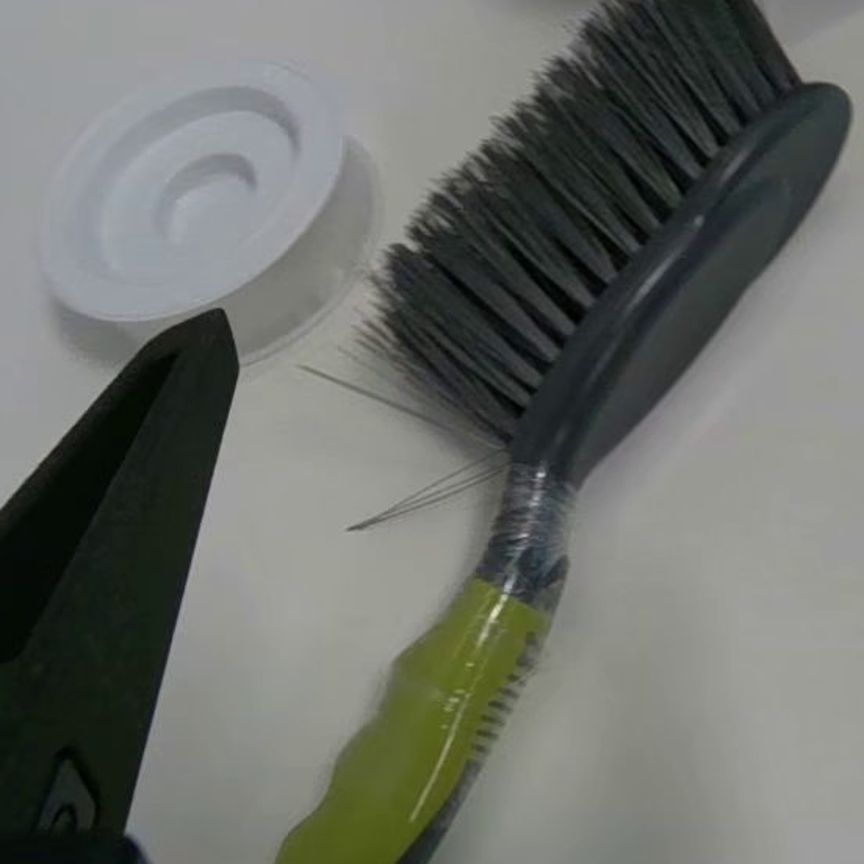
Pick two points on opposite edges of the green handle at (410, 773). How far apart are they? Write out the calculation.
Real size: about 2.7 cm
Endpoints: (352, 737), (457, 802)
Size in the image = sqrt((457 - 352)^2 + (802 - 737)^2) = 123 px
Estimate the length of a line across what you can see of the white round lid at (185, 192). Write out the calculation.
Real size: about 10.1 cm
Endpoints: (43, 264), (336, 117)
Size in the image = sqrt((336 - 43)^2 + (264 - 117)^2) = 328 px
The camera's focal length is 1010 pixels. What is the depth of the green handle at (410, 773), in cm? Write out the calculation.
Depth = focal length * real size / size in the image = 1010 * 2.7 / 123 = 22.2 cm
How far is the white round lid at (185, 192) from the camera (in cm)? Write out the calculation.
Depth = focal length * real size / size in the image = 1010 * 10.1 / 328 = 31.1 cm
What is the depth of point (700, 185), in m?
0.243
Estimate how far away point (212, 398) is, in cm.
11.2
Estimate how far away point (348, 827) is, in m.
0.208
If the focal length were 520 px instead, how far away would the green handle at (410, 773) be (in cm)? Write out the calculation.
Depth = focal length * real size / size in the image = 520 * 2.7 / 123 = 11.4 cm
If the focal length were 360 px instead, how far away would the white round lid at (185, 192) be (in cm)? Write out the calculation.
Depth = focal length * real size / size in the image = 360 * 10.1 / 328 = 11.1 cm
